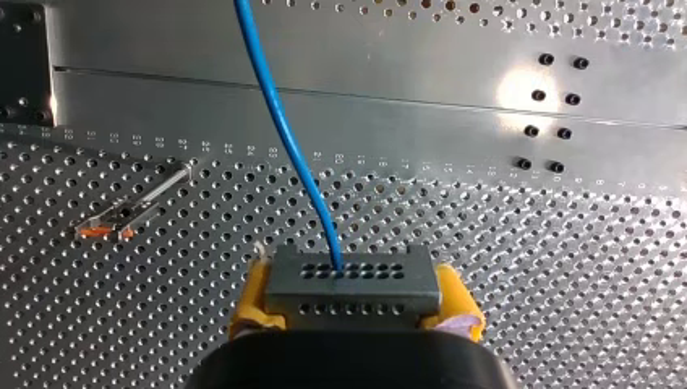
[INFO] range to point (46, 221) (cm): 46
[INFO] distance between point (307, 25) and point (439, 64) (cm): 12
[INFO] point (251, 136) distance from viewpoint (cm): 43
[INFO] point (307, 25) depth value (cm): 41
